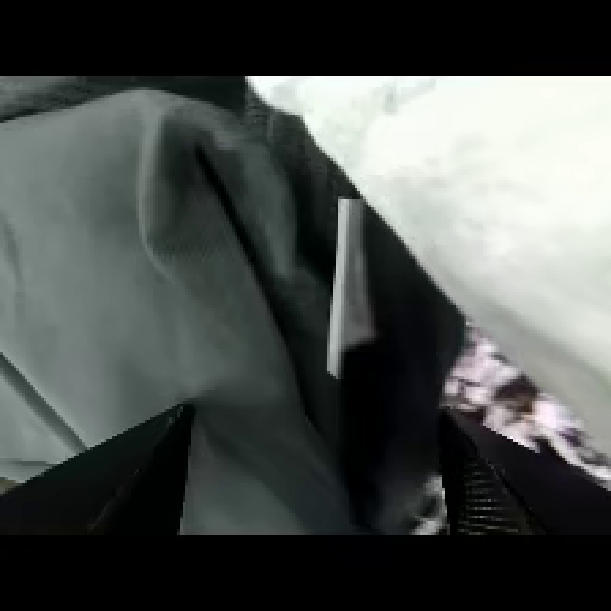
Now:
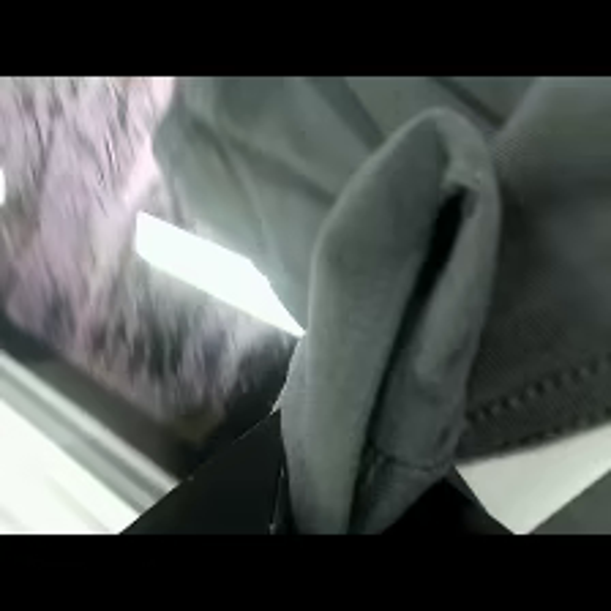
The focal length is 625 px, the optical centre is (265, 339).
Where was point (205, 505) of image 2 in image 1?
on the gripper
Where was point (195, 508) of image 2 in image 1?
on the gripper
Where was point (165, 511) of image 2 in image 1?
on the gripper
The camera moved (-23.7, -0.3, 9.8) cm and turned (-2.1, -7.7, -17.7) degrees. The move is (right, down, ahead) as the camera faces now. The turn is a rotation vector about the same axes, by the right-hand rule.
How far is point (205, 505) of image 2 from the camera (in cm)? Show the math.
Same point in image 1: it moves with the camera, so can't triangulate
Depth by eye: about 11.1 cm
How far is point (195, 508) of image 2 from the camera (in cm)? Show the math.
Same point in image 1: it moves with the camera, so can't triangulate
Depth by eye: about 11.0 cm
